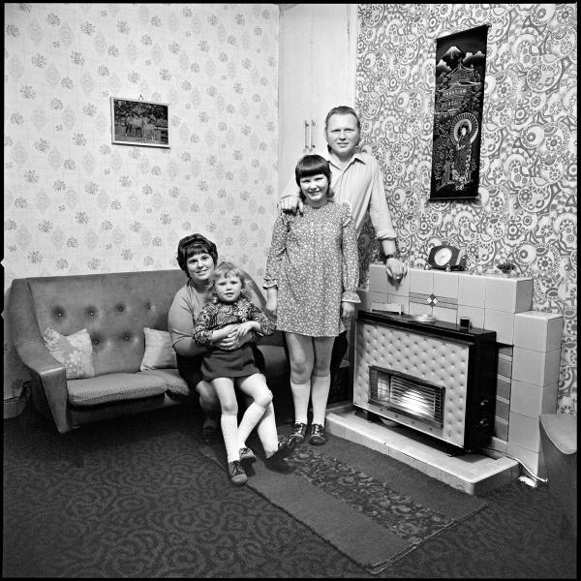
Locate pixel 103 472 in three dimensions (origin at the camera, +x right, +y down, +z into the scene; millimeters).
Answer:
(-851, 825, 2547)

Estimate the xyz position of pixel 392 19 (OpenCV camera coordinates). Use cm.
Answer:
(59, -157, 324)

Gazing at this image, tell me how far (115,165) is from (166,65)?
0.72 metres

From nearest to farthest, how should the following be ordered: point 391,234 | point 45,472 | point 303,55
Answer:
point 45,472 < point 391,234 < point 303,55

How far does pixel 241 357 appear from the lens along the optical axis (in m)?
2.68

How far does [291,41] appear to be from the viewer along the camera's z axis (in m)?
3.90

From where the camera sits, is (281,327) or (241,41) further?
(241,41)

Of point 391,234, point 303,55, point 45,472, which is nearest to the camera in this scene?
point 45,472

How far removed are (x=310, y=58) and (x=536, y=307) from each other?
222cm

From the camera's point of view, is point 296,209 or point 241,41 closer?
point 296,209

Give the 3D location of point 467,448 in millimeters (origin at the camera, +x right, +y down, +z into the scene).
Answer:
(809, 725, 2566)

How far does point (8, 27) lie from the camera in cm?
303

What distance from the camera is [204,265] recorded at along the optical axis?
287 cm

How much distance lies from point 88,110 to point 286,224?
140 centimetres

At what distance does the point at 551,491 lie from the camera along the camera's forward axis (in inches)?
82.7

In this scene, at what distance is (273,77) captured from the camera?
4031mm

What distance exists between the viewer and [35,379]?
8.48 ft

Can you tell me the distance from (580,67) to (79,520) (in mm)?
2521

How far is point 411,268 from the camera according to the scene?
3.00 metres

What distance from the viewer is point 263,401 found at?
2.58 m

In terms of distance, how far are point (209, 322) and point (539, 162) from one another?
172 cm

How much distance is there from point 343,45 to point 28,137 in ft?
6.45
